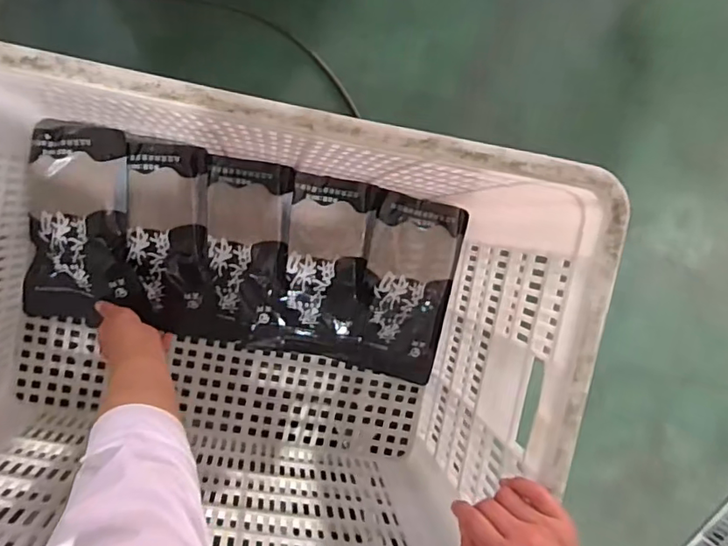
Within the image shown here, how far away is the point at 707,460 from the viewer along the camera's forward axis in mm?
1489

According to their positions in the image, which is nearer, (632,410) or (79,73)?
(79,73)

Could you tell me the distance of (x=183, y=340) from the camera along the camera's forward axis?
758mm

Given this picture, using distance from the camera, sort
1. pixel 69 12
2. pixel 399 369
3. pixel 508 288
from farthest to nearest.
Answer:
1. pixel 69 12
2. pixel 399 369
3. pixel 508 288

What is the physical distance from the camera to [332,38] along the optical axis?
1.271 m

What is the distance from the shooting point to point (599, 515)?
57.57 inches

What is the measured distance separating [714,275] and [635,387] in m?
0.338

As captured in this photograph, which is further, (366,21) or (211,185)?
(366,21)

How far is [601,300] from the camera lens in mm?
470

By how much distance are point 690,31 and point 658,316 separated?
68.7cm

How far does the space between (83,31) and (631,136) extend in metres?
1.268

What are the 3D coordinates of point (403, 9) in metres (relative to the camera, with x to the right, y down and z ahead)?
(0.085, -0.579, 1.247)

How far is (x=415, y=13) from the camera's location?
1253 millimetres

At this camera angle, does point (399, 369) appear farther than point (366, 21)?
No

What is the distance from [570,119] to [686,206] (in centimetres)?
36.2

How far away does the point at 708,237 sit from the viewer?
56.49 inches

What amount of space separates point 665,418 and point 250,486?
119.4 centimetres

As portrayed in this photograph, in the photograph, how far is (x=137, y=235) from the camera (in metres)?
0.683

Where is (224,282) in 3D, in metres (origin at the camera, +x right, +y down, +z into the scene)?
(-0.184, 0.012, 0.728)

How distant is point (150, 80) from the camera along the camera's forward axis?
39.7 cm

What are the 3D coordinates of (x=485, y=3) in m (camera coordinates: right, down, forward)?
(0.268, -0.601, 1.281)

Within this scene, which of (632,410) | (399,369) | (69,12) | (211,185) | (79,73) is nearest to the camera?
(79,73)

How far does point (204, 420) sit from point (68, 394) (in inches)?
7.32
